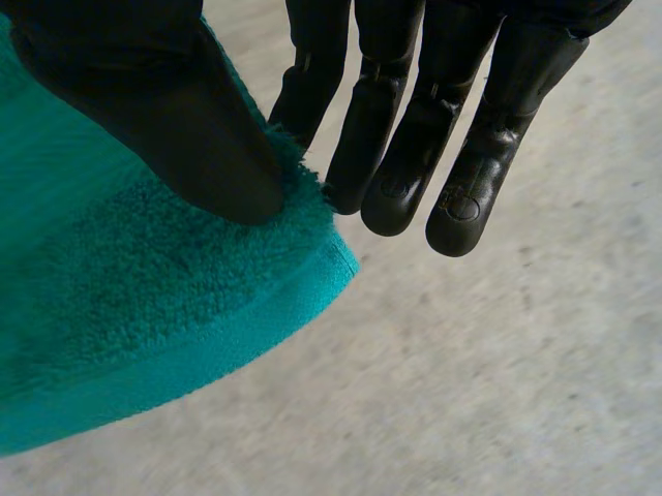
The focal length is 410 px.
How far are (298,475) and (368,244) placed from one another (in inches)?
12.86

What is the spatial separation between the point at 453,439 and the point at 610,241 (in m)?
0.397

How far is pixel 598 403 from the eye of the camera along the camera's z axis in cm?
63.0

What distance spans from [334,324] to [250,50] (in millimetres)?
397

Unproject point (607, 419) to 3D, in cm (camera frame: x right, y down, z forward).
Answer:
(43.8, 27.3, 63.1)

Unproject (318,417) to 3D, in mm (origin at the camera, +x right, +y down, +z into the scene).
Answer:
(-13, 235, 551)

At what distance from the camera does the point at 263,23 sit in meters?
0.564

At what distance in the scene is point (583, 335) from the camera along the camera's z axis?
63.0 centimetres

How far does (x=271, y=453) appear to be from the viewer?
0.536 meters

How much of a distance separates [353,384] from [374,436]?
80 mm

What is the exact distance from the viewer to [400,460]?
572mm

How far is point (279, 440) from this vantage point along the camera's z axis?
53.9 cm

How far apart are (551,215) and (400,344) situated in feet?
1.022

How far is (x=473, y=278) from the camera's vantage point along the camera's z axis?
60.3 cm

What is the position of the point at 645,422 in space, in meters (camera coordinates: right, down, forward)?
(0.506, 0.283, 0.642)

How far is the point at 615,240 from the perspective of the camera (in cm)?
64.2

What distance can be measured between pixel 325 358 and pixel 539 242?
371mm

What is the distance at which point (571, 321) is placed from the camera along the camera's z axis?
0.628 meters
